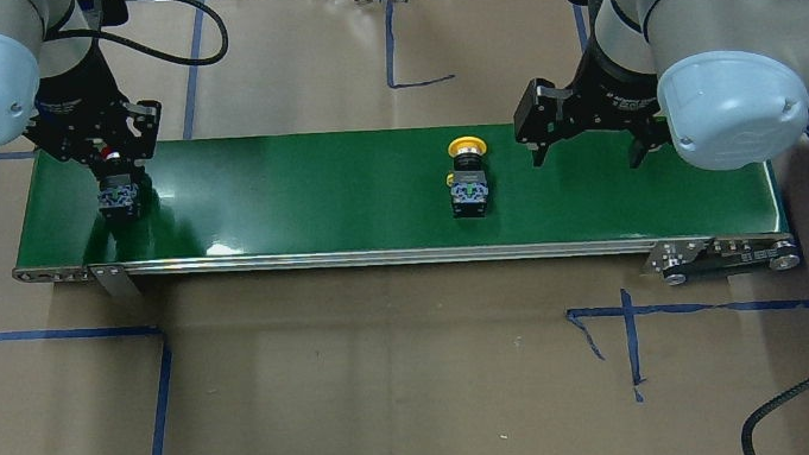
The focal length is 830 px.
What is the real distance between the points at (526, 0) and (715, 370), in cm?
53.0
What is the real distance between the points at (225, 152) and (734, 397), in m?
0.59
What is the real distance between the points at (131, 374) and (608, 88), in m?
0.55
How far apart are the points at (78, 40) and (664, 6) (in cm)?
45.0
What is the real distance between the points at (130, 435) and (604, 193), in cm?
54.8
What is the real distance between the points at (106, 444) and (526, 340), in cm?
44.6
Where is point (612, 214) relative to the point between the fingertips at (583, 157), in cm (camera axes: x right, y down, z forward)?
4.2, 4.7, 5.4
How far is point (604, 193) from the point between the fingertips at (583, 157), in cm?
8.4
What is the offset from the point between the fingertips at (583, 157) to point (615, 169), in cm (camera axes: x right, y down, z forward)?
5.3, -0.4, 7.6
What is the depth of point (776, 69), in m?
0.46
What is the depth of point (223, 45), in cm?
105.1
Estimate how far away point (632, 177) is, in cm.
86.1
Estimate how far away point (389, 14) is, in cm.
105.3
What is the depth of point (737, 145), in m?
0.49
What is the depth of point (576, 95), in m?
0.69
